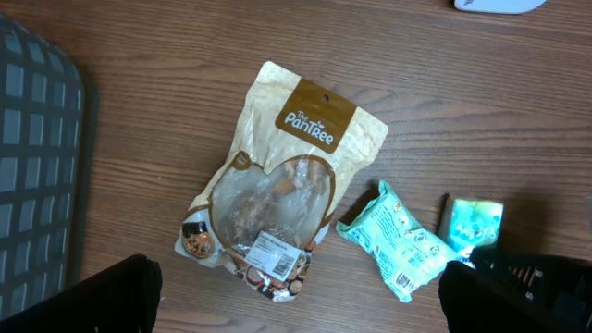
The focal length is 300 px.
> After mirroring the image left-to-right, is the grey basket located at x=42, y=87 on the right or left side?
right
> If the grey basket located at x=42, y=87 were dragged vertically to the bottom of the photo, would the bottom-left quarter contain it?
yes
